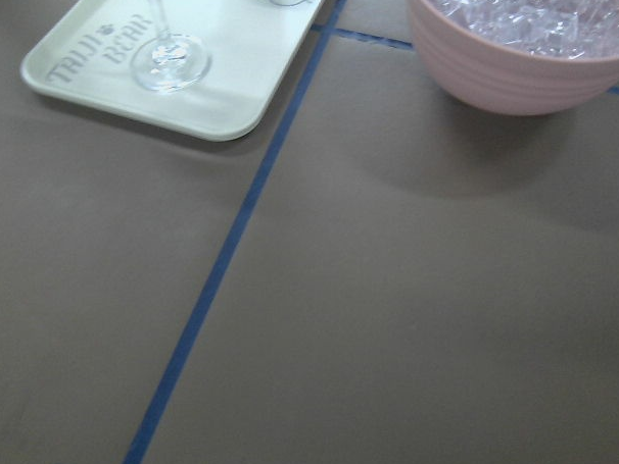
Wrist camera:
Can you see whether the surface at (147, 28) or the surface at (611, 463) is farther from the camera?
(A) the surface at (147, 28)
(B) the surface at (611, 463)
(A) the surface at (147, 28)
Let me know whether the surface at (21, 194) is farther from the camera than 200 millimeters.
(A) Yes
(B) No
(A) Yes
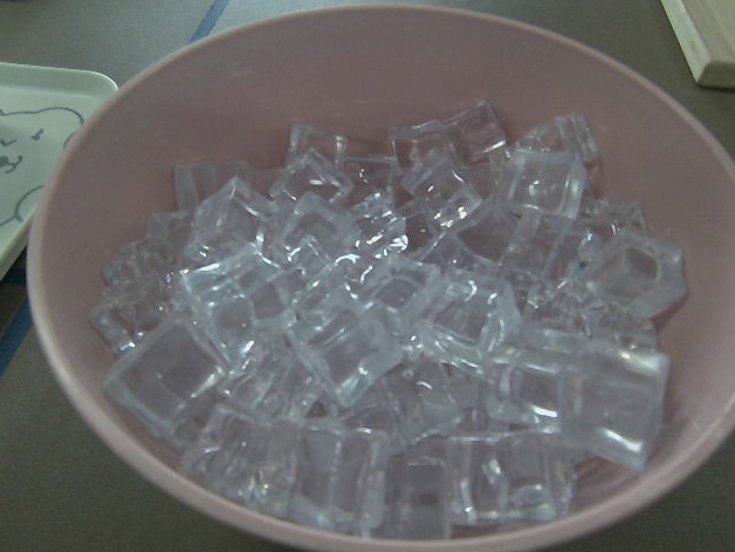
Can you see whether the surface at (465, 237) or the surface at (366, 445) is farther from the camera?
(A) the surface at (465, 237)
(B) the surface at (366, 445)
(A) the surface at (465, 237)
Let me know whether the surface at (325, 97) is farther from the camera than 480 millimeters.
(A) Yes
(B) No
(B) No
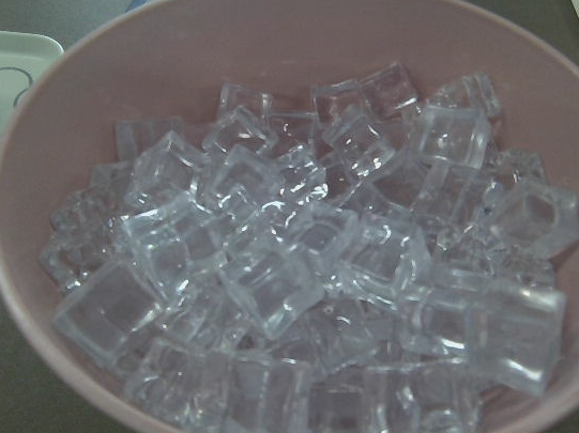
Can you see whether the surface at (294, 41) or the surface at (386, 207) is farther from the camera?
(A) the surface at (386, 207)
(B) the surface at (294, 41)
(B) the surface at (294, 41)
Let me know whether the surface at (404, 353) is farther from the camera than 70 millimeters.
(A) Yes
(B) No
(A) Yes
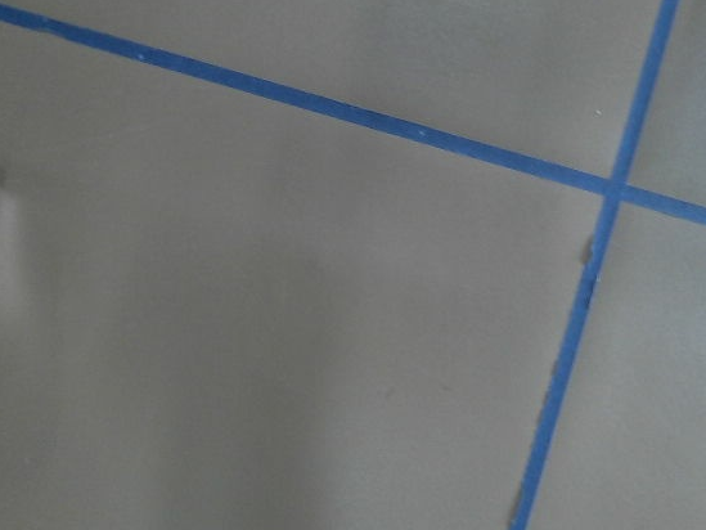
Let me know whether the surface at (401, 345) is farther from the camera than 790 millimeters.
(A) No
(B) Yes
(A) No
